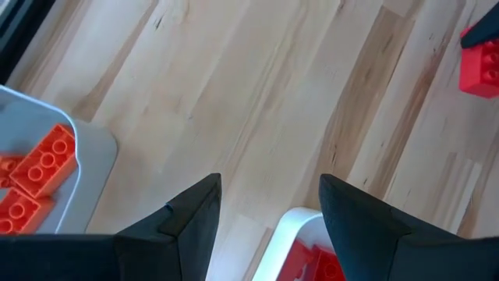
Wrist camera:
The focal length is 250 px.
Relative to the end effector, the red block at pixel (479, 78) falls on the right.
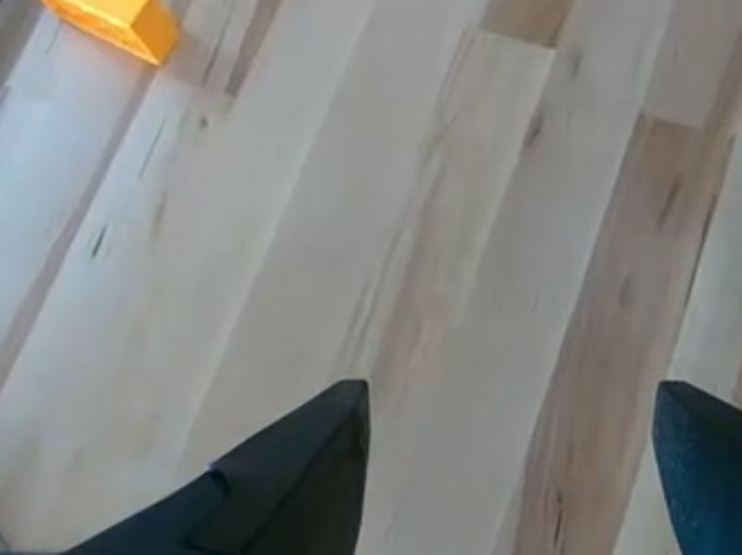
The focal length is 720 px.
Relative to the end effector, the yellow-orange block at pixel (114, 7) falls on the left.
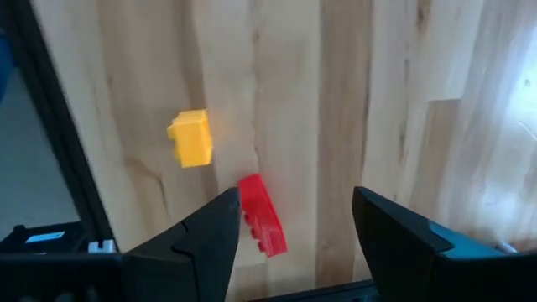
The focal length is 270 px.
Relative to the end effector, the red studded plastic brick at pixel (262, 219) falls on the left.
